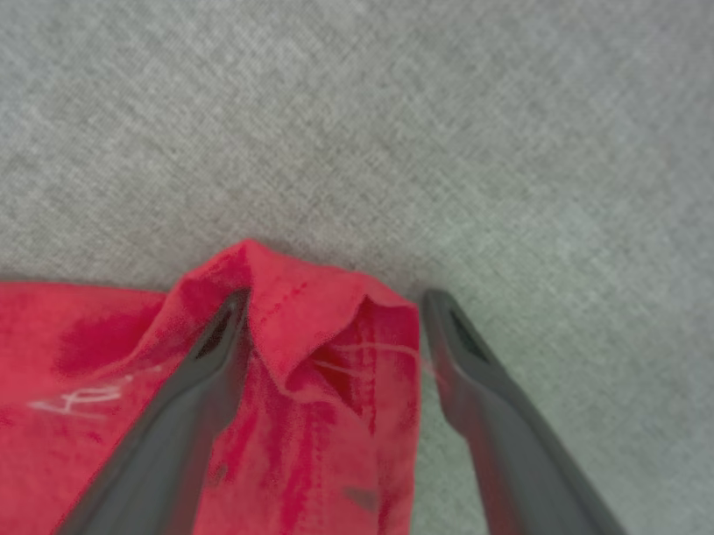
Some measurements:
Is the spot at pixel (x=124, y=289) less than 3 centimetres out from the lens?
no
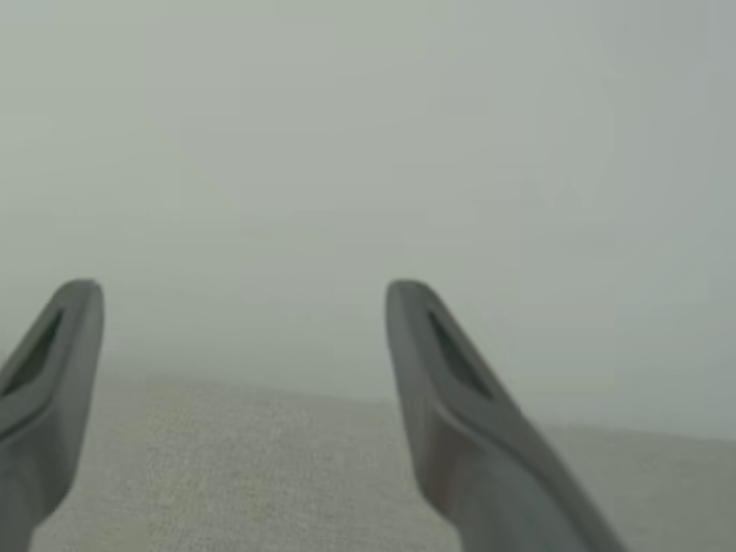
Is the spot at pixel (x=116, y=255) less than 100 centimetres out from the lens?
yes
